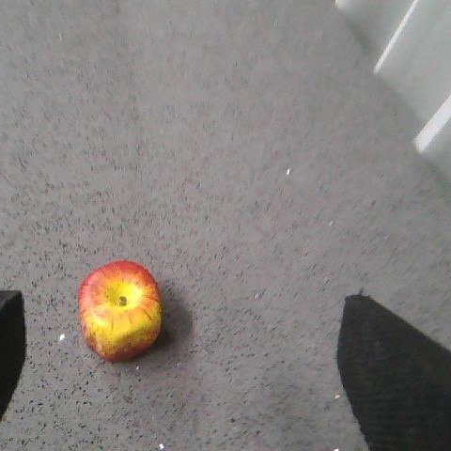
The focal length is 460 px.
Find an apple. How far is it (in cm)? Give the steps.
Pixel: (117, 296)
Endpoints: (110, 263), (129, 357)
Span in pixels = √((129 - 110)² + (357 - 263)²) = 96 px
Real span ≈ 7.4 cm
Depth = focal length · real span / span in pixels = 460 · 7.4 / 96 = 35.5 cm
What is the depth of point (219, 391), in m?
0.386
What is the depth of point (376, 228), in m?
0.511
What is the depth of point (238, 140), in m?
0.548
